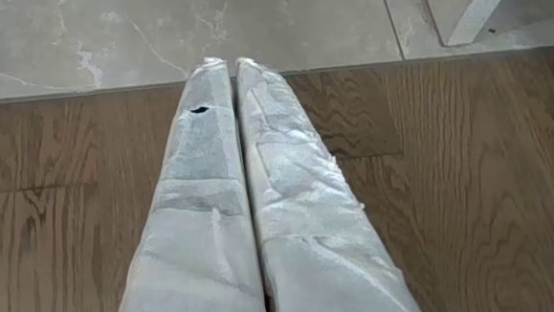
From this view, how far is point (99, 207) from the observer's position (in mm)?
745

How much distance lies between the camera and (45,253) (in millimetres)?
713

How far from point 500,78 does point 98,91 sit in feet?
1.77

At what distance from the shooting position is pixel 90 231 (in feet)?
2.40

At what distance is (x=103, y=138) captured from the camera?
2.570 feet

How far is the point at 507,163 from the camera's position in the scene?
2.752 feet

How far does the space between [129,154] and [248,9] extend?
28.0 cm

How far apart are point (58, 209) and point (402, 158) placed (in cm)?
43.1

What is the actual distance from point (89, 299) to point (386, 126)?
1.403 ft

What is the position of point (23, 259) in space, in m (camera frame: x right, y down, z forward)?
(-0.296, 0.123, 0.706)

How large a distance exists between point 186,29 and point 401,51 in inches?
11.78

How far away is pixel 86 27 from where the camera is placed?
2.786 ft

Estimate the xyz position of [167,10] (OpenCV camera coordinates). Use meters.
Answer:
(-0.157, -0.209, 0.878)

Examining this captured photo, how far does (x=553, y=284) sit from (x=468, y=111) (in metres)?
0.23

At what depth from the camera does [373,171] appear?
81.0 centimetres

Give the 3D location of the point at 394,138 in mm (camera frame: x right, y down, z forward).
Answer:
(146, -23, 835)

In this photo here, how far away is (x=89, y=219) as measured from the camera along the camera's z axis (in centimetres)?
73.7

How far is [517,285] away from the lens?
2.540ft
